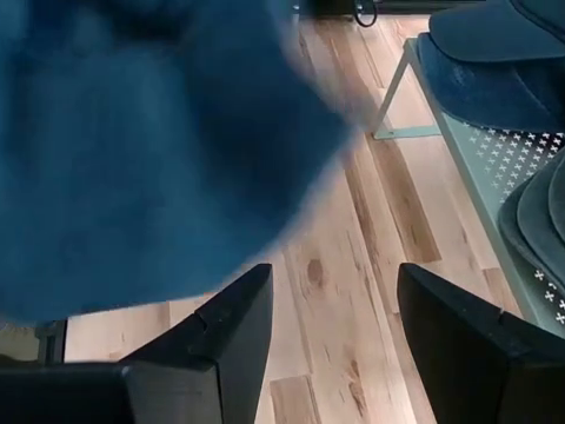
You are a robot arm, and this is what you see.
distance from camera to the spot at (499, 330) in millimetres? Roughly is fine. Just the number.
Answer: 64
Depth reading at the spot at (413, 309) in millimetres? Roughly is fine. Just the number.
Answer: 91
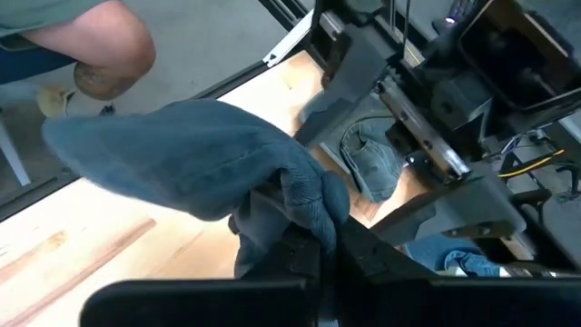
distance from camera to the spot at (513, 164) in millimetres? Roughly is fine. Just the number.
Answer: 2467
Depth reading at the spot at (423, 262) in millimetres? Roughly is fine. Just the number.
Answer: 500
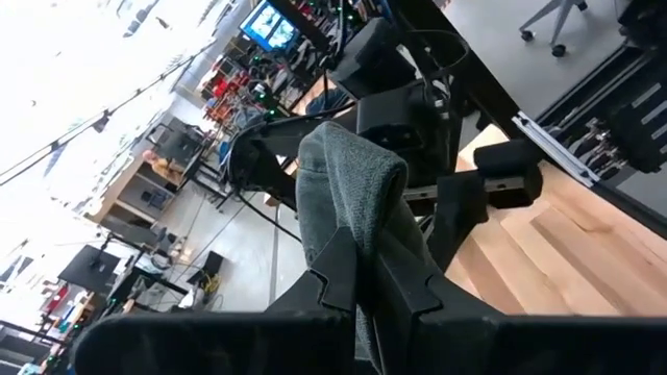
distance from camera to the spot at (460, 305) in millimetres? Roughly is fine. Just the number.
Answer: 61
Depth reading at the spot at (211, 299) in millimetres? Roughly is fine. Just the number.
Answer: 4119
